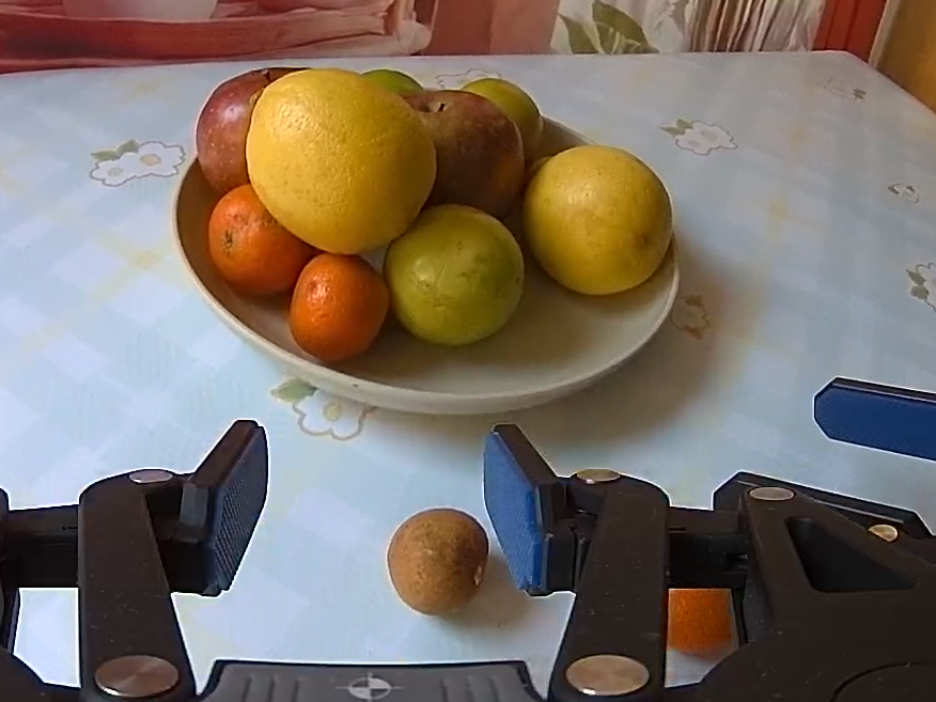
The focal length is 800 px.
Question: Would the small brown fruit seen at (437, 554) fit inside a box that only just holds the yellow lemon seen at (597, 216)?
Answer: yes

Question: Which of the small brown fruit seen at (437, 554) or the yellow lemon would a compact lightbox more easily hold for photographing?
Answer: the small brown fruit

Question: Suppose the image is rotated so its right edge becomes the top edge. Would the yellow lemon be below or above the small brown fruit seen at (437, 554)?
Answer: above

Question: To slide the small brown fruit seen at (437, 554) toward the yellow lemon, which way should I push it, left or right, from the camera's view?
Answer: right

Question: If you convert top-origin pixel y to y-up coordinates using y' = height - y, which has the smaller y', the yellow lemon or the small brown fruit seen at (437, 554)?
Answer: the small brown fruit

